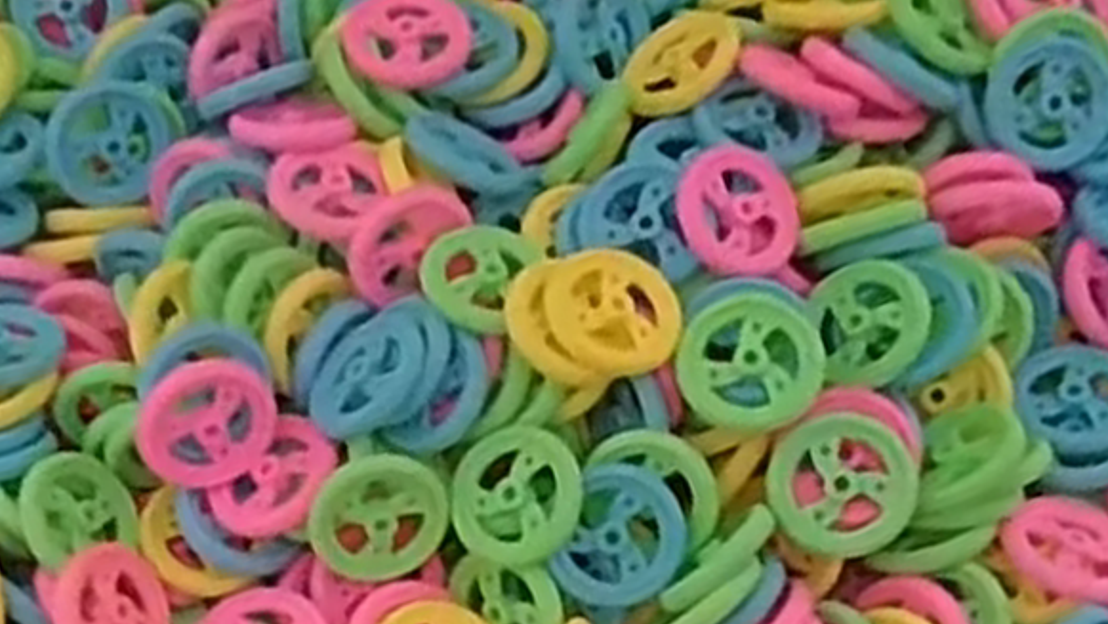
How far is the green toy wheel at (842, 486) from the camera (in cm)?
29.8
